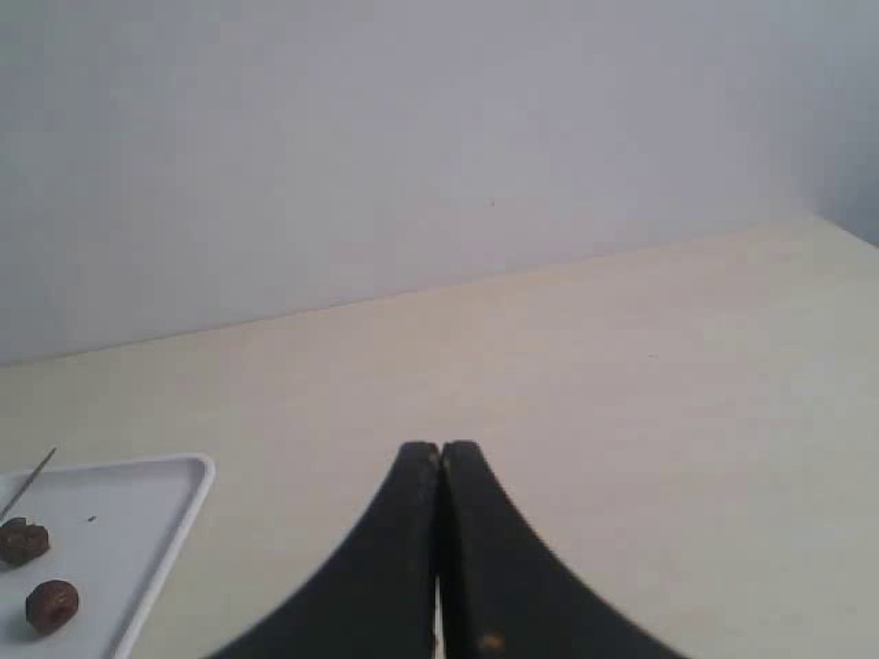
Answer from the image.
- planar end effector move to the white tray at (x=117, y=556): 199 millimetres left / 229 millimetres down
- the white tray forward distance from tips along the approach axis: 249 millimetres
